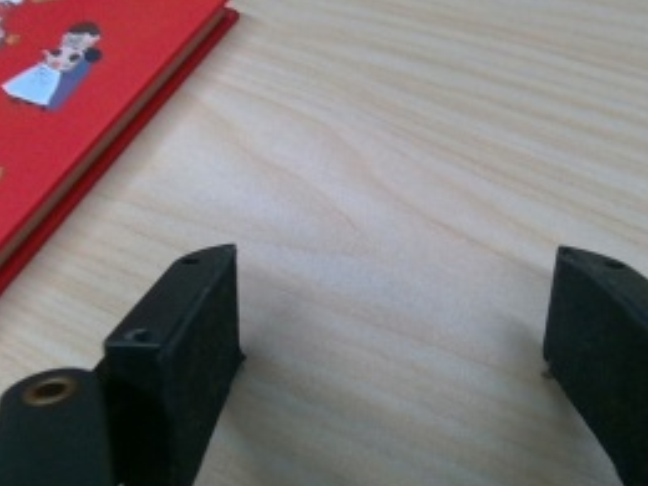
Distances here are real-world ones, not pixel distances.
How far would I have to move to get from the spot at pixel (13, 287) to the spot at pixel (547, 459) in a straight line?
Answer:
11.3cm
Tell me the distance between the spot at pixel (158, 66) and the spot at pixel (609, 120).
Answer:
11.6cm
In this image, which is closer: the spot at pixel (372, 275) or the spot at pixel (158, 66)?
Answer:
The spot at pixel (372, 275)
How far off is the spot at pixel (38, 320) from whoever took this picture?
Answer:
11.4cm
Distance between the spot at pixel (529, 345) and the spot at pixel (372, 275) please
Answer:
3.5cm
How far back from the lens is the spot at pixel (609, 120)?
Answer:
13.7cm
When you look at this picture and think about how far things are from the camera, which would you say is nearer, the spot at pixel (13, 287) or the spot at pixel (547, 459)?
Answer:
The spot at pixel (547, 459)
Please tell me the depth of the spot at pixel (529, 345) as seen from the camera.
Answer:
10.7cm
